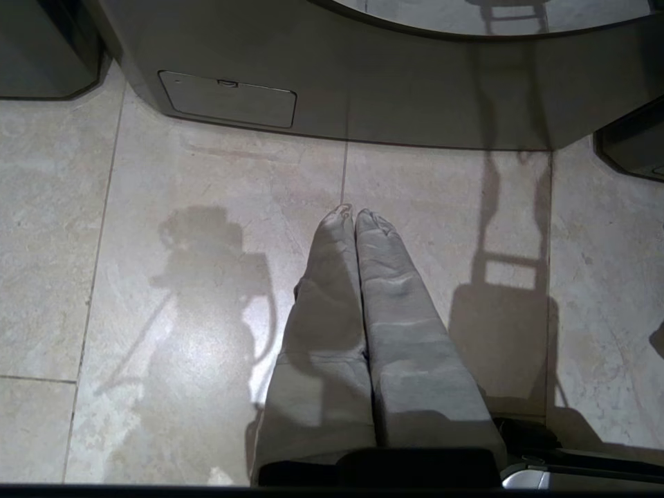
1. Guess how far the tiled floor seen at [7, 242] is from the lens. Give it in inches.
about 24 in
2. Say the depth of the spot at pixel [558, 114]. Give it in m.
about 0.58 m
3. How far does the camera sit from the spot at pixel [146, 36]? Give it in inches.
about 18 in
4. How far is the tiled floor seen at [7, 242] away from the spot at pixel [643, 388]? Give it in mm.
about 948 mm
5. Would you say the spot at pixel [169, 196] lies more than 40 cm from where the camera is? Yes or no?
yes
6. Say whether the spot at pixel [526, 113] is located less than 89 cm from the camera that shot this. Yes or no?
yes
